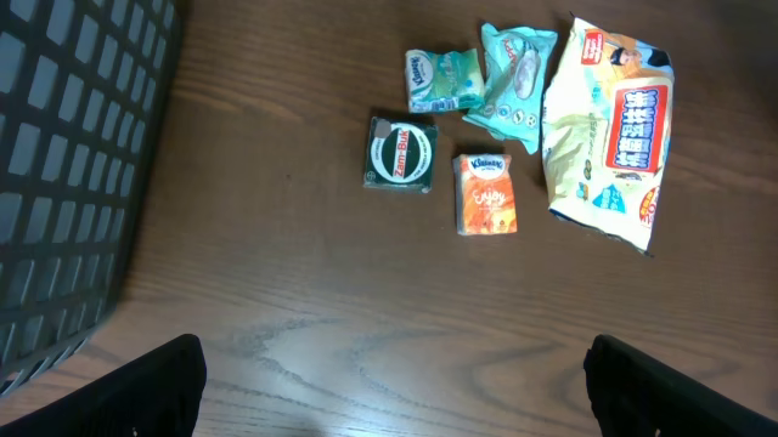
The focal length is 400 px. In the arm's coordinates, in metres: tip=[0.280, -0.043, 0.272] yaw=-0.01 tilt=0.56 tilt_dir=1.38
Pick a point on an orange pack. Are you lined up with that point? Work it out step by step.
Orange pack: pixel (484, 187)
Where the gripper would land: (357, 282)
Offset right in the image ≈ 0.112 m
Offset up in the image ≈ 0.087 m
Image right, in the arm's axes = (cos(yaw), sin(yaw)) = (cos(-0.01), sin(-0.01)) = (1.000, -0.010)
Image up, in the arm's axes = (-sin(yaw), cos(yaw)) = (0.010, 1.000)
Move = offset right × image right + offset up × image up = 0.112 × (1.000, -0.010) + 0.087 × (0.010, 1.000) = (0.113, 0.086) m
New position = tip + move = (0.280, -0.043) + (0.113, 0.086) = (0.393, 0.043) m
Distance to move = √(0.113² + 0.086²) = 0.142 m
Lined up (within 0.02 m)? 0.142 ≥ 0.02, so no
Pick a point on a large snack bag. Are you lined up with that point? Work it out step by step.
Large snack bag: pixel (609, 95)
Where the gripper would land: (357, 282)
Offset right in the image ≈ 0.238 m
Offset up in the image ≈ 0.181 m
Image right, in the arm's axes = (cos(yaw), sin(yaw)) = (cos(-0.01), sin(-0.01)) = (1.000, -0.010)
Image up, in the arm's axes = (-sin(yaw), cos(yaw)) = (0.010, 1.000)
Move = offset right × image right + offset up × image up = 0.238 × (1.000, -0.010) + 0.181 × (0.010, 1.000) = (0.240, 0.179) m
New position = tip + move = (0.280, -0.043) + (0.240, 0.179) = (0.520, 0.136) m
Distance to move = √(0.240² + 0.179²) = 0.299 m
Lined up (within 0.02 m)? 0.299 ≥ 0.02, so no
